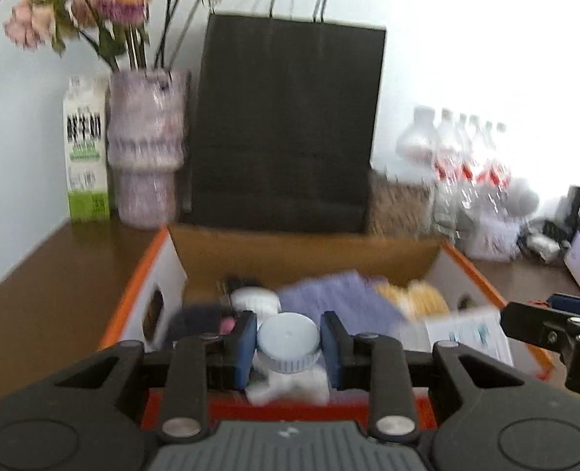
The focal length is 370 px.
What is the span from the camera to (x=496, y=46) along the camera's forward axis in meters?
0.546

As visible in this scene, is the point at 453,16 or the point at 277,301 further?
the point at 453,16

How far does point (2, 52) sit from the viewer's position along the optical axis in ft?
1.624

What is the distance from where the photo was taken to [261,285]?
0.412 meters

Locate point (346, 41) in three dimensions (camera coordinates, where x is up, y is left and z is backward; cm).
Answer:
(26.6, -7.8, -44.9)

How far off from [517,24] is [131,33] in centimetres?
68.4

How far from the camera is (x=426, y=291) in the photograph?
344mm

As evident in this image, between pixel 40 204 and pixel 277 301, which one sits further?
pixel 40 204

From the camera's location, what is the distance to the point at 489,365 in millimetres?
80

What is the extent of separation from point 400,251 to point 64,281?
408 millimetres

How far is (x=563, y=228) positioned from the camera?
0.640 meters

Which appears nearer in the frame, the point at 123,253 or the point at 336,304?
the point at 336,304

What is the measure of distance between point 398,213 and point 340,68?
23.7cm

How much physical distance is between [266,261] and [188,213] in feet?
0.773

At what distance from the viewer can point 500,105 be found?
59.3cm

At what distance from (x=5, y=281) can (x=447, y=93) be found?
754mm

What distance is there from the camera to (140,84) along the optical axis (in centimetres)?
44.3

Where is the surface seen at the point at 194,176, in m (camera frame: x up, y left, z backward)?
(0.087, 0.139, -0.517)

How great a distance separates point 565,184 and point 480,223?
0.359 m

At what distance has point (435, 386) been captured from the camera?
0.087 metres

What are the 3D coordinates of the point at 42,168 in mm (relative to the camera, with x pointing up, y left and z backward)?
(132, 497, -603)

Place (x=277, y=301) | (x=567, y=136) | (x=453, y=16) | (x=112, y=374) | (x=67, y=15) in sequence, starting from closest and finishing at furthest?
(x=112, y=374), (x=277, y=301), (x=67, y=15), (x=453, y=16), (x=567, y=136)

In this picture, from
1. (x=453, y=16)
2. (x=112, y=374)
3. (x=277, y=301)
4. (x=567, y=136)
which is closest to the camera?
(x=112, y=374)
